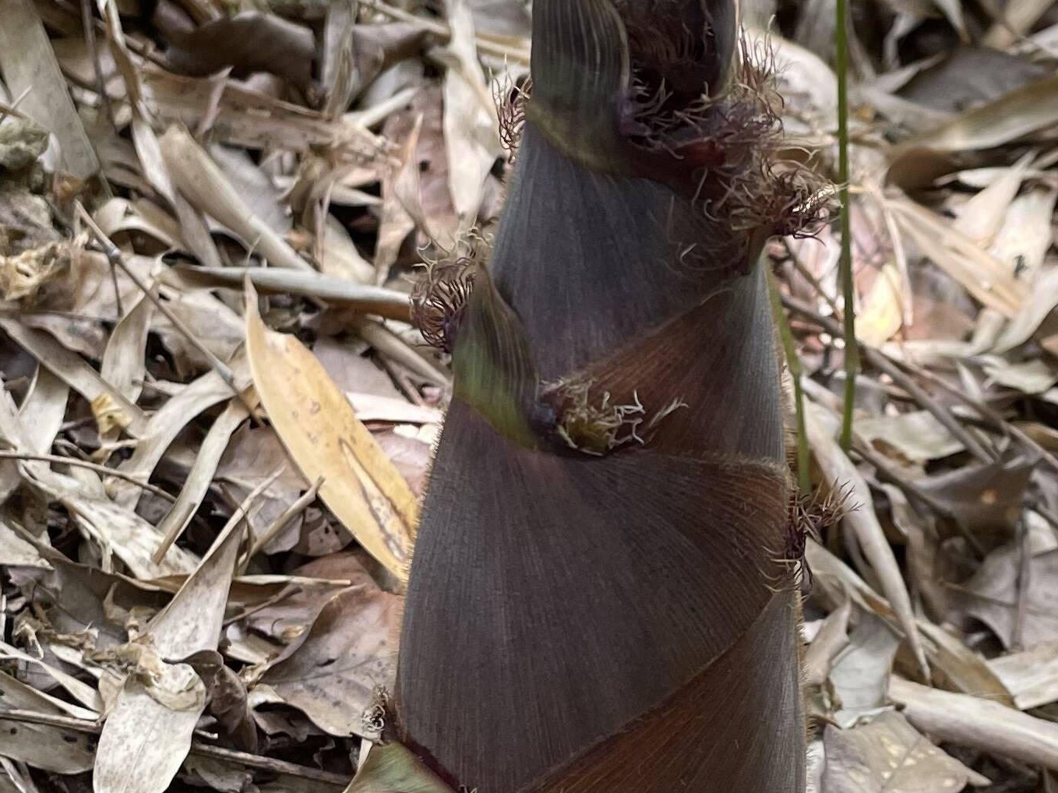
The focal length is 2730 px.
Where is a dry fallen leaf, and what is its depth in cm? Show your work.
Location: (332, 445)
Edge pixels: (250, 301), (410, 568)
Apparent span = sqrt((410 - 250)^2 + (568 - 301)^2) = 311 px
Physical span: about 7.7 cm
Depth = focal length * physical span / apparent span = 2730 * 7.7 / 311 = 67.6 cm
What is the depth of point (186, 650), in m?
0.63
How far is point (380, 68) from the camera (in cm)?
82.9
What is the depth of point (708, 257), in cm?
45.4
